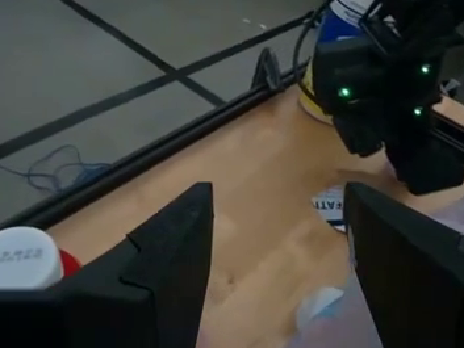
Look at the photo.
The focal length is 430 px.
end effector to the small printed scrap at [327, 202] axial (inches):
14.1
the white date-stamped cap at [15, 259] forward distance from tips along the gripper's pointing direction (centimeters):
6.7
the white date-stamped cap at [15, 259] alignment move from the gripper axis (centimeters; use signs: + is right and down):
[-11.7, 7.0]
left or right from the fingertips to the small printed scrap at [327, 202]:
right
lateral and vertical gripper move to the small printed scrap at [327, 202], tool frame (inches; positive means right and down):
[3.5, 8.1]
